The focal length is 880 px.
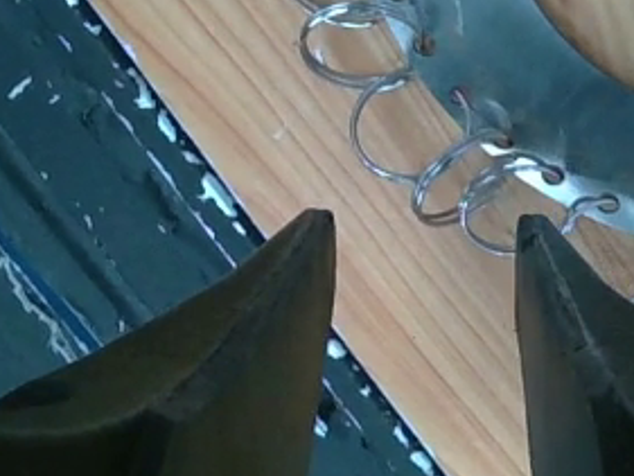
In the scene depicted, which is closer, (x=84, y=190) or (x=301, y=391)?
(x=301, y=391)

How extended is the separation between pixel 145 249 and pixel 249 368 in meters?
0.130

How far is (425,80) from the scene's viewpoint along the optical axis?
162 millimetres

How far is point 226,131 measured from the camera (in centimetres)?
19.1

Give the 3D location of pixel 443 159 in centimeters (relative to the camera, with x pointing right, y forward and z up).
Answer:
(2.5, 17.3, 1.6)

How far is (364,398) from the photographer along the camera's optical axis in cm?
21.5

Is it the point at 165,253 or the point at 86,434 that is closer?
the point at 86,434

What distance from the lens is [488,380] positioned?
19.8 cm

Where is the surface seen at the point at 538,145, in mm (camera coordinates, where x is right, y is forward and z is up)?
(41, 161, 17)

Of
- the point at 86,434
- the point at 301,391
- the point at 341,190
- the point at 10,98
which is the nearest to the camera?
the point at 86,434

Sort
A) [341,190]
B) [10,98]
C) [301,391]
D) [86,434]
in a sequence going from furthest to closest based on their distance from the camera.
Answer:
[10,98] → [341,190] → [301,391] → [86,434]

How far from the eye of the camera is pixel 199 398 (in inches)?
3.10

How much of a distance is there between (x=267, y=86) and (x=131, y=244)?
59 mm

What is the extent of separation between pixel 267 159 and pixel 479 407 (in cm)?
7.4

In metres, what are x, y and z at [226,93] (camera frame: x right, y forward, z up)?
(-0.018, 0.185, 0.030)

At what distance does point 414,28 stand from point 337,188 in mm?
42

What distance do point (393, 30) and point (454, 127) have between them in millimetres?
23

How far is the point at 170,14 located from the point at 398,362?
0.300 feet

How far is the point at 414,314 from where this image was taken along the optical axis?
0.197 meters

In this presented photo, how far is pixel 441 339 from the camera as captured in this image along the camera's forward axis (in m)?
0.197

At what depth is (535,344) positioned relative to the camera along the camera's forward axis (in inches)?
4.47

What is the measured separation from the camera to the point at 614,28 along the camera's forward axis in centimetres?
14.6

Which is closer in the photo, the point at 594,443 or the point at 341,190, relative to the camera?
the point at 594,443
